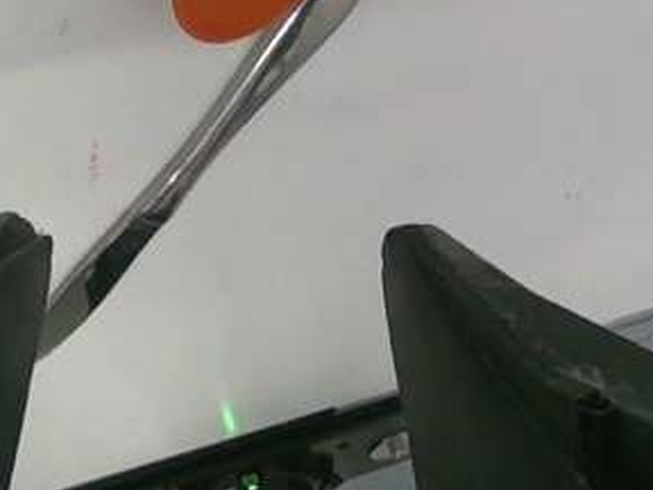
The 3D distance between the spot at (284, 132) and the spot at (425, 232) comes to 0.126m.
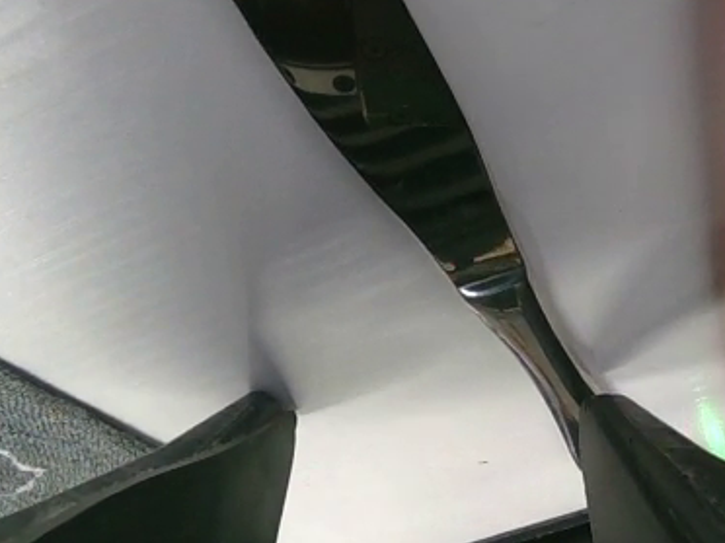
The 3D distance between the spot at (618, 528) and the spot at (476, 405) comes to 0.049m.
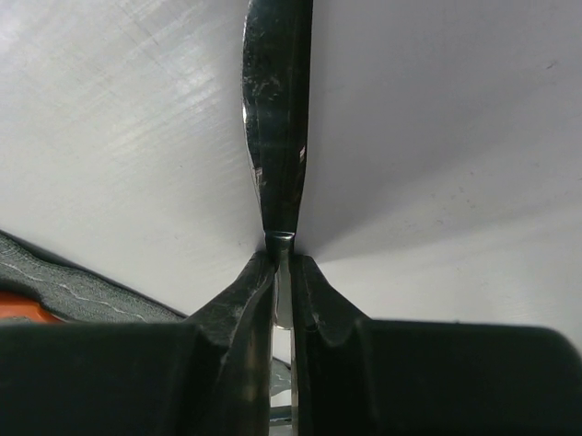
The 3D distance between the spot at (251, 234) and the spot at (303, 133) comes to 0.052m.
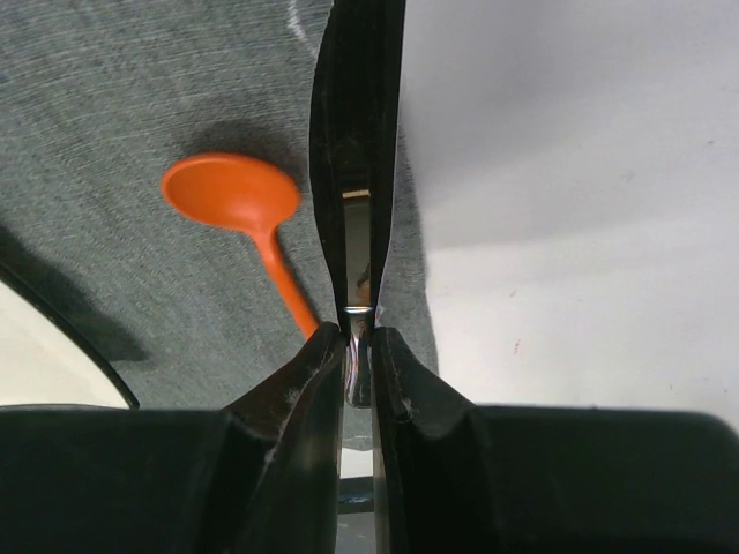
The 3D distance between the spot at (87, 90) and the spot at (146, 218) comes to 0.049m.
